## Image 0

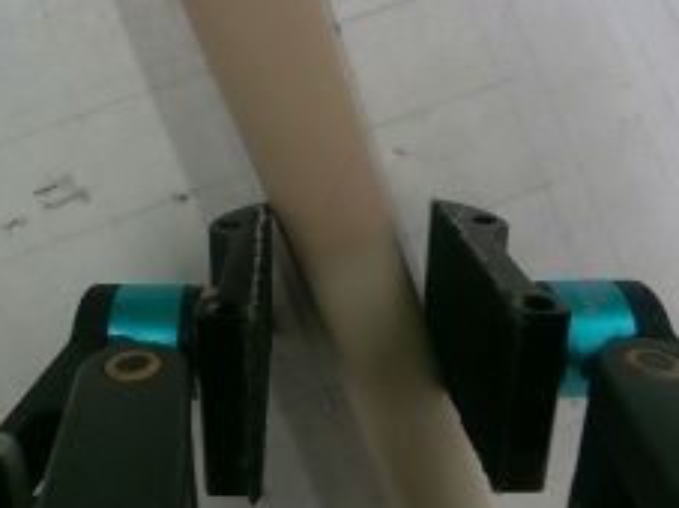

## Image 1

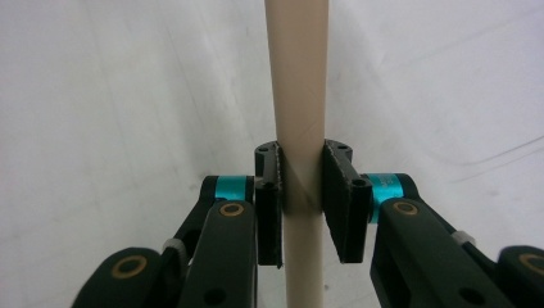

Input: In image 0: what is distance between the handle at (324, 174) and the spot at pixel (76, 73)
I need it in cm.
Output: The distance is about 5.2 cm.
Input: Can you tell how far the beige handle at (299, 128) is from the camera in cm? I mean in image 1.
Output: Roughly 7.9 cm from the viewpoint.
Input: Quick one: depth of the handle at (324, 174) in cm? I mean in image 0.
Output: About 9.2 cm.
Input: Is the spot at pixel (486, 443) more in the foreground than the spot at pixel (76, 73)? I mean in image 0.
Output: yes
